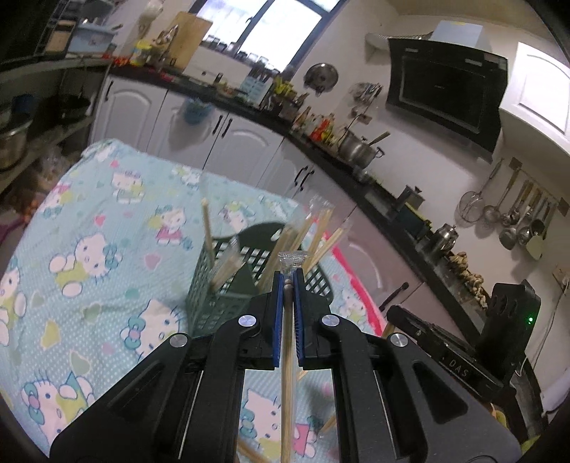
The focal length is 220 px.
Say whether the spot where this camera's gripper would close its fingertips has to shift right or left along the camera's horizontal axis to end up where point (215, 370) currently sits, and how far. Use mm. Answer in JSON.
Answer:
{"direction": "left", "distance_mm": 20}

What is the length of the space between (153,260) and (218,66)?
1.741 metres

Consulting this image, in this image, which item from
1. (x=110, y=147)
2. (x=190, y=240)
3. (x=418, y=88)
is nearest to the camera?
(x=190, y=240)

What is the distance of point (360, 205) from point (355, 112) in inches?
51.94

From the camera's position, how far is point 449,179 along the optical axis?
3.151ft

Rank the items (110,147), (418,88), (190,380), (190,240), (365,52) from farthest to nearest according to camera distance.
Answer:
(365,52) > (418,88) > (110,147) > (190,240) > (190,380)

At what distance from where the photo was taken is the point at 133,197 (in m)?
0.381

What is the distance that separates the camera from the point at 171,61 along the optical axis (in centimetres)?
114.3

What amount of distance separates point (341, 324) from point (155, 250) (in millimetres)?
344

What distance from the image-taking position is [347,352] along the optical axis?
0.061 m

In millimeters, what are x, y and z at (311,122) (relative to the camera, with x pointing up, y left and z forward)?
(893, -233, 1723)

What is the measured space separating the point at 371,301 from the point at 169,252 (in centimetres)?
51.1

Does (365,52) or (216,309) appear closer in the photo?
(216,309)

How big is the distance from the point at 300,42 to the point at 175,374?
227.6cm

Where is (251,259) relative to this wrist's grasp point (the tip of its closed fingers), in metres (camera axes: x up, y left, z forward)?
(-0.008, 0.044, 0.162)

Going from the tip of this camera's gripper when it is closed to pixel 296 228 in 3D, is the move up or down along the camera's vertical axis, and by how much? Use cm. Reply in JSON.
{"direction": "up", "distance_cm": 3.3}

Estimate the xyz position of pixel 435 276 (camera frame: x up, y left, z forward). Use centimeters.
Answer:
(-13.5, -41.5, 48.9)

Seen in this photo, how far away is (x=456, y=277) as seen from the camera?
686mm

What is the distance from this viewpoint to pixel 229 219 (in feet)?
1.685

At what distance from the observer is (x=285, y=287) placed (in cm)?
11.1

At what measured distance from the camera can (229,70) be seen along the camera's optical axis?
141.2cm

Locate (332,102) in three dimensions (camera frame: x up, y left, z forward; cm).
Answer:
(119.3, -45.9, 182.8)

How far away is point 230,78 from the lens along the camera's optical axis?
1454 millimetres

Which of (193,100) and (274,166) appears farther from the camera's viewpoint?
(274,166)

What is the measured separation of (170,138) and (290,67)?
122.5cm

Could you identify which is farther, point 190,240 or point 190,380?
point 190,240

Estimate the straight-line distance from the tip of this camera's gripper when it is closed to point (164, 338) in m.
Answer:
0.207
